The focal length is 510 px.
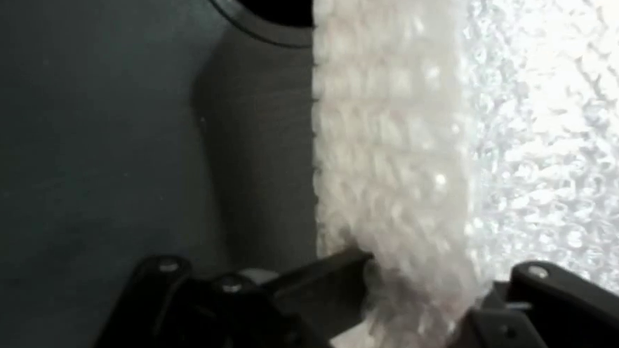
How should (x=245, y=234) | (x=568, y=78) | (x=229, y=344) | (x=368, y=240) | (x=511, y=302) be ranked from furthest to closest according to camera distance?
(x=245, y=234), (x=568, y=78), (x=368, y=240), (x=511, y=302), (x=229, y=344)

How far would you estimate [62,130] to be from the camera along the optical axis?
19.0 cm

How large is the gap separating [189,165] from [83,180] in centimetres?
4.1

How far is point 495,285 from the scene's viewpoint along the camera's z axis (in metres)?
0.126

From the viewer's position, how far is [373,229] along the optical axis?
0.141 m

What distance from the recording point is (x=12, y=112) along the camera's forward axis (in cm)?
18.5

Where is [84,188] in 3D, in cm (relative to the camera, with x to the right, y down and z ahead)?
(-8.7, 0.6, 19.3)

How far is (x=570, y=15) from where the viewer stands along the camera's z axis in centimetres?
18.3

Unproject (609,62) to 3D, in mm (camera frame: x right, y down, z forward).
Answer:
(100, -37, 185)

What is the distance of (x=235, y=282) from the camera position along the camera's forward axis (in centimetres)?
12.1

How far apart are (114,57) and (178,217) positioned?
0.067 m

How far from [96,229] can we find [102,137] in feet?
0.118

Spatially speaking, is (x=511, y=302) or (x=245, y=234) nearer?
(x=511, y=302)

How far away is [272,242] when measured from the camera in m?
0.215

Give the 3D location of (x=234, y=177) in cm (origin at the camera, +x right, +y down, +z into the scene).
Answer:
(-3.1, 0.1, 21.0)

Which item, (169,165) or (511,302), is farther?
(169,165)

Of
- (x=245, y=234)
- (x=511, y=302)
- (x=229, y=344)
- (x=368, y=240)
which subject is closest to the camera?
(x=229, y=344)

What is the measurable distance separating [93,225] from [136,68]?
64 millimetres

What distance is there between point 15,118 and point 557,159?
7.62 inches

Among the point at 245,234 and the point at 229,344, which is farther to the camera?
the point at 245,234

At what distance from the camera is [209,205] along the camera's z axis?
207 millimetres

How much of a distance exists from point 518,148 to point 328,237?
72 millimetres

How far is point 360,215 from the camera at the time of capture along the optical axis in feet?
0.482
